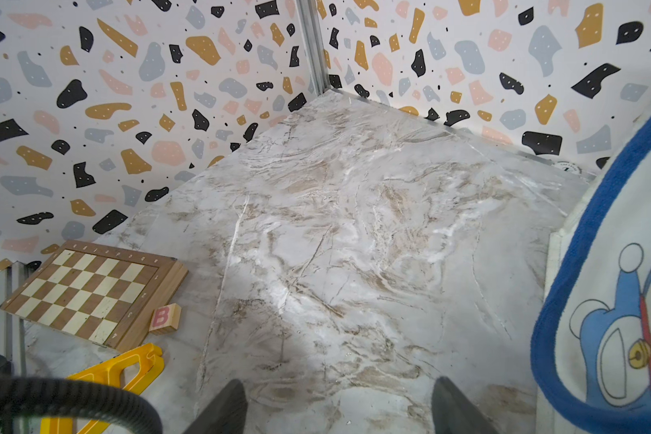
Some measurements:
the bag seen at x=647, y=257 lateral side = Right.
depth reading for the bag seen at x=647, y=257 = 18.5 cm.
